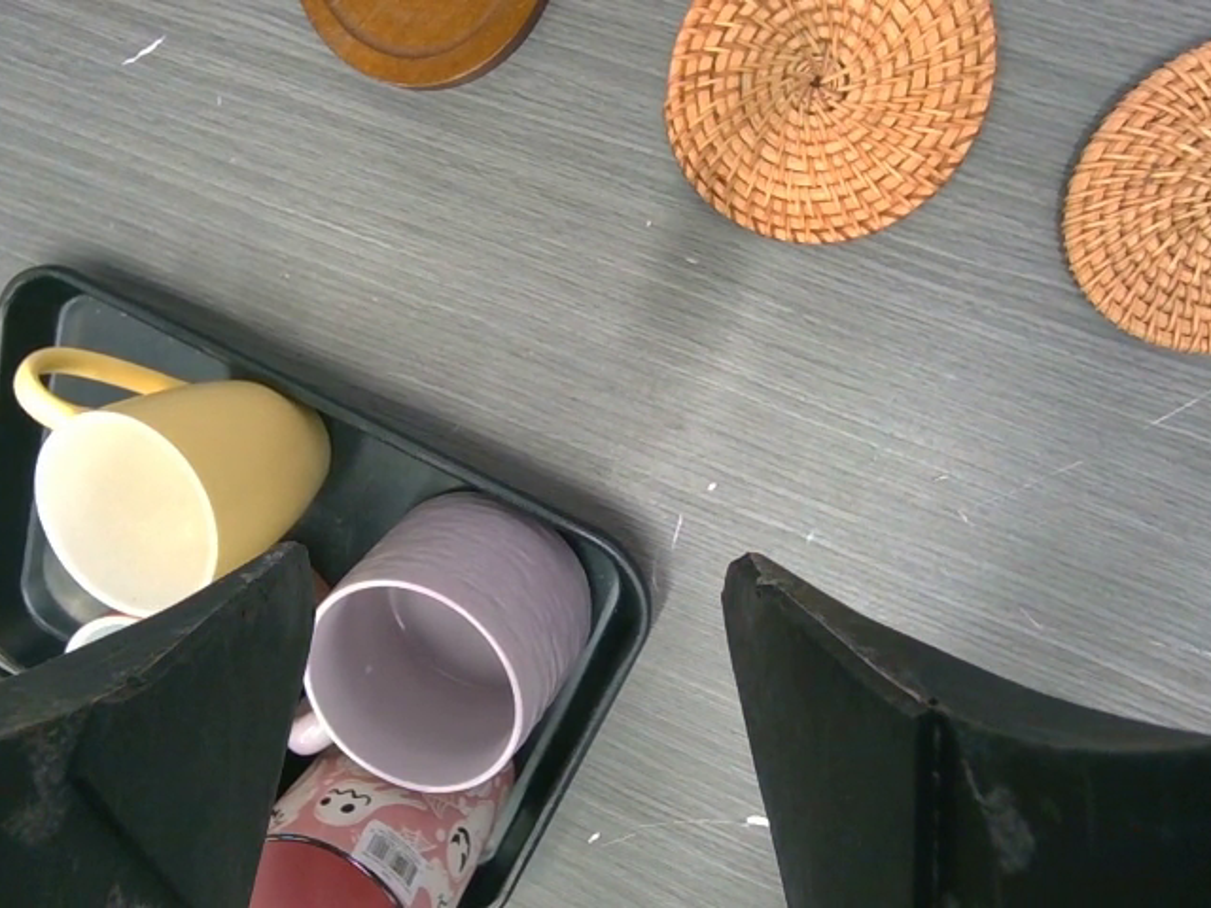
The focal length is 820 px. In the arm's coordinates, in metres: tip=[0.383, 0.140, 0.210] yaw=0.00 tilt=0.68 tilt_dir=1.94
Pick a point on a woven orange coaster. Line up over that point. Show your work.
Woven orange coaster: pixel (824, 89)
Spot straight below the gripper: (660, 393)
Gap right in the image ≈ 0.054 m
Gap up in the image ≈ 0.111 m
Image right, in the arm's axes = (cos(yaw), sin(yaw)) = (cos(0.00), sin(0.00)) = (1.000, 0.000)
Image up, in the arm's axes = (-sin(yaw), cos(yaw)) = (0.000, 1.000)
Move = gap right × image right + gap up × image up = 0.054 × (1.000, 0.000) + 0.111 × (0.000, 1.000) = (0.054, 0.111) m
Target = tip + move = (0.383, 0.140) + (0.054, 0.111) = (0.437, 0.251) m
Length of the move = √(0.054² + 0.111²) = 0.123 m
Already lined up (within 0.02 m)? 0.123 ≥ 0.02, so no
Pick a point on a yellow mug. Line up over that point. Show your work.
Yellow mug: pixel (178, 471)
Spot straight below the gripper: (660, 393)
Gap right in the image ≈ -0.155 m
Gap up in the image ≈ -0.019 m
Image right, in the arm's axes = (cos(yaw), sin(yaw)) = (cos(0.00), sin(0.00)) = (1.000, 0.000)
Image up, in the arm's axes = (-sin(yaw), cos(yaw)) = (0.000, 1.000)
Move = gap right × image right + gap up × image up = -0.155 × (1.000, 0.000) + (-0.019) × (0.000, 1.000) = (-0.155, -0.019) m
Target = tip + move = (0.383, 0.140) + (-0.155, -0.019) = (0.228, 0.121) m
Length of the move = √((-0.155)² + (-0.019)²) = 0.156 m
Already lined up (within 0.02 m)? 0.156 ≥ 0.02, so no
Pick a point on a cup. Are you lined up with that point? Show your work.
Cup: pixel (411, 695)
Spot straight below the gripper: (660, 393)
Gap right in the image ≈ -0.097 m
Gap up in the image ≈ -0.130 m
Image right, in the arm's axes = (cos(yaw), sin(yaw)) = (cos(0.00), sin(0.00)) = (1.000, 0.000)
Image up, in the arm's axes = (-sin(yaw), cos(yaw)) = (0.000, 1.000)
Move = gap right × image right + gap up × image up = -0.097 × (1.000, 0.000) + (-0.130) × (0.000, 1.000) = (-0.097, -0.130) m
Target = tip + move = (0.383, 0.140) + (-0.097, -0.130) = (0.286, 0.010) m
Length of the move = √((-0.097)² + (-0.130)²) = 0.162 m
Lined up (within 0.02 m)? 0.162 ≥ 0.02, so no
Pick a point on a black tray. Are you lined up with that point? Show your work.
Black tray: pixel (55, 311)
Spot straight below the gripper: (660, 393)
Gap right in the image ≈ -0.302 m
Gap up in the image ≈ 0.028 m
Image right, in the arm's axes = (cos(yaw), sin(yaw)) = (cos(0.00), sin(0.00)) = (1.000, 0.000)
Image up, in the arm's axes = (-sin(yaw), cos(yaw)) = (0.000, 1.000)
Move = gap right × image right + gap up × image up = -0.302 × (1.000, 0.000) + 0.028 × (0.000, 1.000) = (-0.302, 0.028) m
Target = tip + move = (0.383, 0.140) + (-0.302, 0.028) = (0.081, 0.168) m
Length of the move = √((-0.302)² + 0.028²) = 0.303 m
Lined up (within 0.02 m)? 0.303 ≥ 0.02, so no
